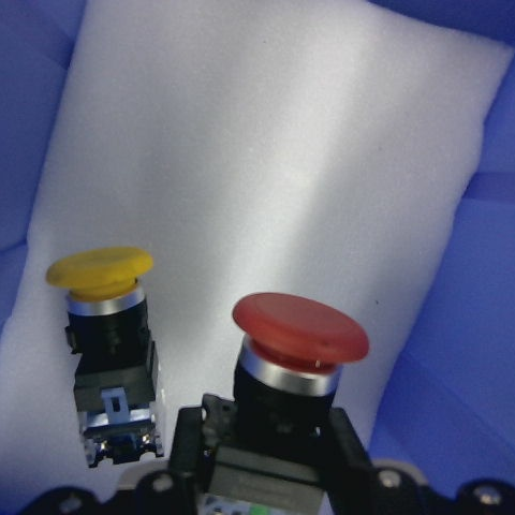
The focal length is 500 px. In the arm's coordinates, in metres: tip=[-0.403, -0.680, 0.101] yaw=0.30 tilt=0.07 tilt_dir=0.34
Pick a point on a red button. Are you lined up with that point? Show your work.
Red button: pixel (299, 333)
Going straight down, the gripper lands at: (260, 437)
Error right in the image ≈ 0.010 m
Error up in the image ≈ 0.038 m
Image right, in the arm's axes = (cos(yaw), sin(yaw)) = (cos(0.30), sin(0.30)) = (0.955, 0.296)
Image up, in the arm's axes = (-sin(yaw), cos(yaw)) = (-0.296, 0.955)
Move = error right · image right + error up · image up = 0.010 · (0.955, 0.296) + 0.038 · (-0.296, 0.955) = (-0.002, 0.039) m
New position = tip + move = (-0.403, -0.680) + (-0.002, 0.039) = (-0.405, -0.641) m
Length of the move = √((-0.002)² + 0.039²) = 0.039 m
Lined up (within 0.02 m)? 0.039 ≥ 0.02, so no
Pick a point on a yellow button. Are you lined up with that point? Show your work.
Yellow button: pixel (99, 274)
Going straight down, the gripper lands at: (260, 437)
Error right in the image ≈ -0.055 m
Error up in the image ≈ 0.050 m
Image right, in the arm's axes = (cos(yaw), sin(yaw)) = (cos(0.30), sin(0.30)) = (0.955, 0.296)
Image up, in the arm's axes = (-sin(yaw), cos(yaw)) = (-0.296, 0.955)
Move = error right · image right + error up · image up = -0.055 · (0.955, 0.296) + 0.050 · (-0.296, 0.955) = (-0.067, 0.031) m
New position = tip + move = (-0.403, -0.680) + (-0.067, 0.031) = (-0.470, -0.649) m
Length of the move = √((-0.067)² + 0.031²) = 0.074 m
Lined up (within 0.02 m)? 0.074 ≥ 0.02, so no
